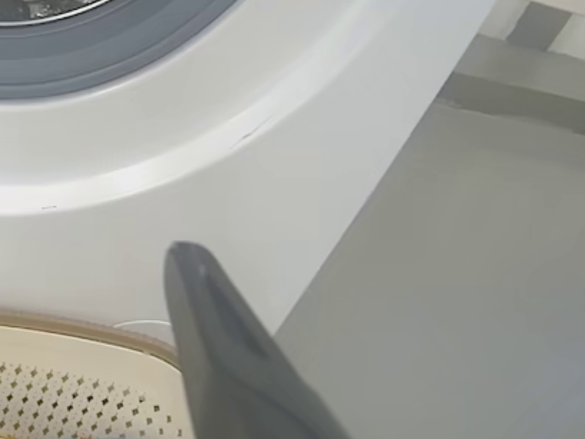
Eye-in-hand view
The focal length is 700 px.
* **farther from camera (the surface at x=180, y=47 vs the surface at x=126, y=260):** The surface at x=126, y=260.
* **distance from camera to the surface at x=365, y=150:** 497 mm.
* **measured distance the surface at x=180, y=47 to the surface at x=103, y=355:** 241 mm.
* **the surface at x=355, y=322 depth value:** 863 mm.
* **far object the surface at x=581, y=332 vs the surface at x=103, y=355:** The surface at x=581, y=332.
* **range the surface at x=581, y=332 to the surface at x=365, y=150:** 645 mm.
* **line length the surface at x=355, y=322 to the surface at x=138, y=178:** 458 mm.
